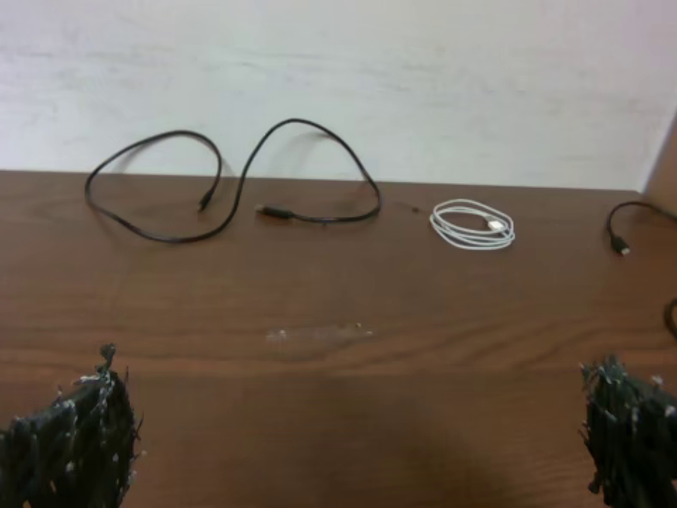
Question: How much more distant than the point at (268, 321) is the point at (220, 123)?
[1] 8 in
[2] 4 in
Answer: 1

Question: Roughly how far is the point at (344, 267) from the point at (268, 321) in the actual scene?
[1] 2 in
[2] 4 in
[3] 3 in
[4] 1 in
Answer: 2

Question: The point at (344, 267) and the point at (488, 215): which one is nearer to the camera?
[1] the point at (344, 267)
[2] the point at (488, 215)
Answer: 1

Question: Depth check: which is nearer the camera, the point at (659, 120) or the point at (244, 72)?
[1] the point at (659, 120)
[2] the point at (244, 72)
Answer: 2

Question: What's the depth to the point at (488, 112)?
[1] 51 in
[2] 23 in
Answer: 2

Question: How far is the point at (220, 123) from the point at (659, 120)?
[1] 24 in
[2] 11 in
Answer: 1

